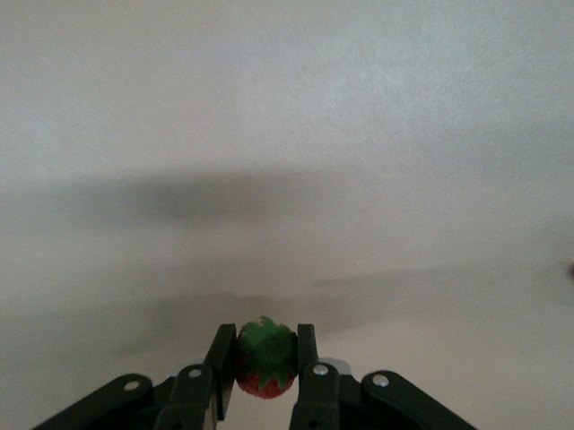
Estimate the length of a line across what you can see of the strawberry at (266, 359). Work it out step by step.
True size ≈ 3.4 cm
Endpoints: (266, 317), (266, 398)
Size in the image = 398 - 317 = 81 px
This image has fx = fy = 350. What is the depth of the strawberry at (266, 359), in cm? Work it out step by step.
Depth = focal length · true size / size in the image = 350 · 3.4 / 81 = 14.7 cm
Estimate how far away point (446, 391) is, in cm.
22.8
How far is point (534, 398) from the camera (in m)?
0.229
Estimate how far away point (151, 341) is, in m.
0.220
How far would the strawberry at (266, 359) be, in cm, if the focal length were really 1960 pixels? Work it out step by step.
Depth = focal length · true size / size in the image = 1960 · 3.4 / 81 = 82.3 cm
